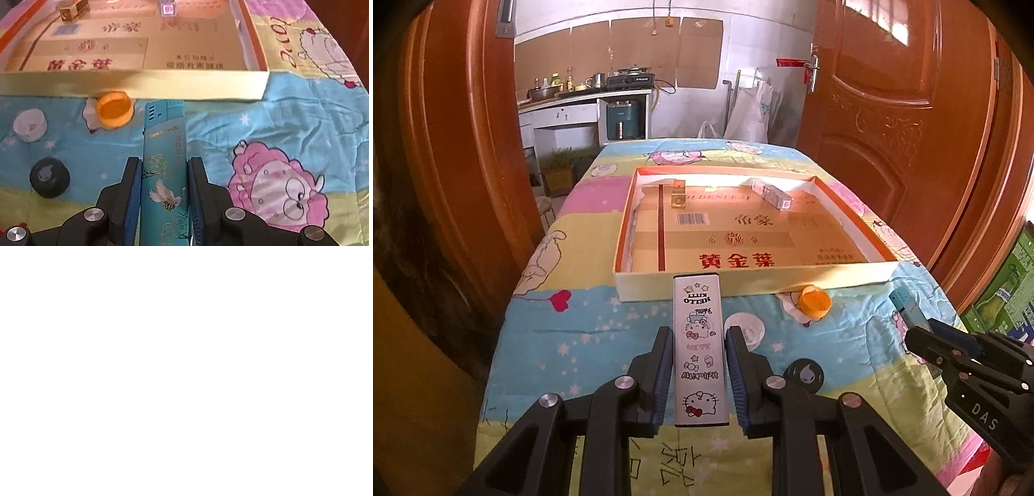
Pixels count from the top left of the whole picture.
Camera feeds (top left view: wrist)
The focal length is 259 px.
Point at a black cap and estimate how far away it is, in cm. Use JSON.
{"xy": [49, 177], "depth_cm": 16.4}
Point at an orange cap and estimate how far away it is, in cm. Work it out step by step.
Location: (114, 110)
Opposite edges: (96, 115), (134, 103)
Apparent size = √((134 - 96)² + (115 - 103)²) = 40 px
True size ≈ 3.2 cm
Distance from the camera = focal length · true size / apparent size = 259 · 3.2 / 40 = 20.7 cm
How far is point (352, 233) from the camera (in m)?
0.127
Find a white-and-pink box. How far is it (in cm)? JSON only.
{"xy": [165, 1], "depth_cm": 31.2}
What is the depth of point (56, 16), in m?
0.354
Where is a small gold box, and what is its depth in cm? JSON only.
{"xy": [73, 7], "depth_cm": 33.5}
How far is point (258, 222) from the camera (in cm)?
6.9
